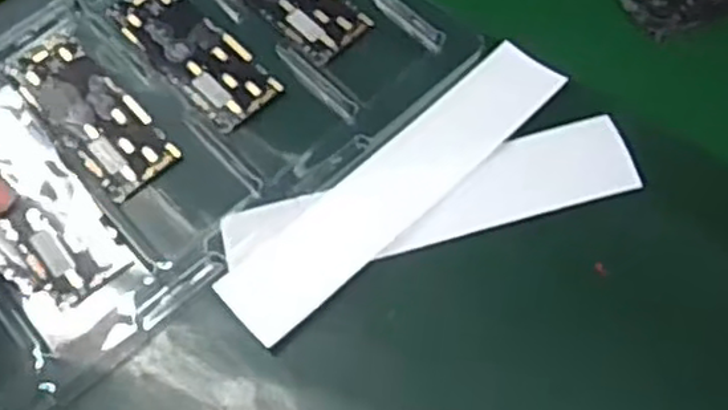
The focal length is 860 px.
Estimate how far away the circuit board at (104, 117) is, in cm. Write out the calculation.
Edges: (30, 46), (154, 180)
Real size ~ 10.6 cm
Size in the image = sqrt((154 - 30)**2 + (180 - 46)**2) = 183 px
Distance = focal length * real size / size in the image = 860 * 10.6 / 183 = 49.8 cm
